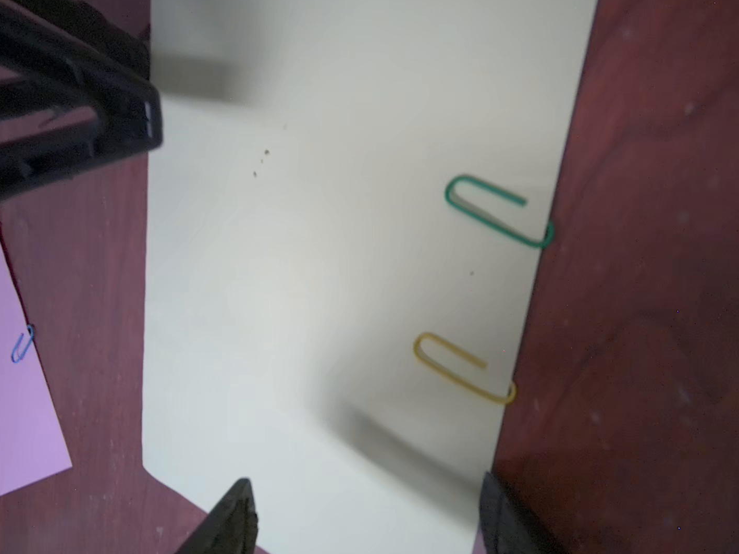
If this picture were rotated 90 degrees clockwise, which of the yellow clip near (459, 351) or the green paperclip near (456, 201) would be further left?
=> the yellow clip
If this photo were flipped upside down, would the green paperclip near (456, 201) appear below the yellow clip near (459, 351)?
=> yes
